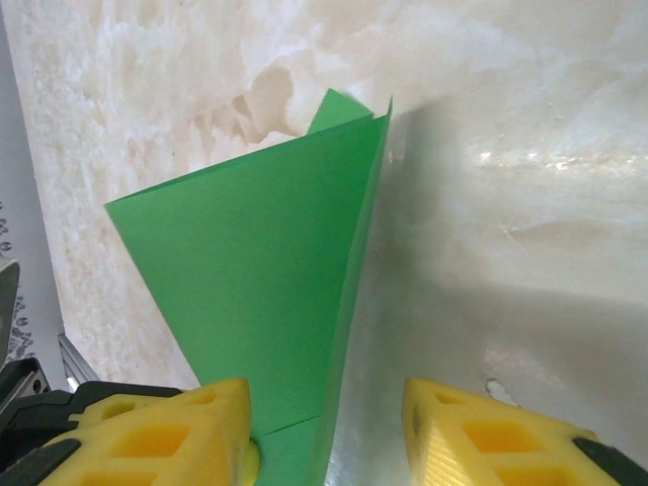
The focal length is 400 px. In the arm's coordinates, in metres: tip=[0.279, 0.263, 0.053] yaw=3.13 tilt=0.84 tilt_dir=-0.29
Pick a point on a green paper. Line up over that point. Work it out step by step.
Green paper: pixel (246, 245)
Spot straight below the gripper: (428, 339)
Offset right in the picture ≈ -0.034 m
Offset up in the picture ≈ 0.031 m
Picture right, in the arm's axes = (cos(yaw), sin(yaw)) = (cos(3.13), sin(3.13)) = (-1.000, 0.012)
Picture up, in the arm's axes = (-sin(yaw), cos(yaw)) = (-0.012, -1.000)
Move = offset right × picture right + offset up × picture up = -0.034 × (-1.000, 0.012) + 0.031 × (-0.012, -1.000) = (0.034, -0.031) m
Goal = tip + move = (0.279, 0.263) + (0.034, -0.031) = (0.313, 0.232) m
Length of the move = √(0.034² + (-0.031)²) = 0.046 m
Already lined up (within 0.02 m)? 0.046 ≥ 0.02, so no
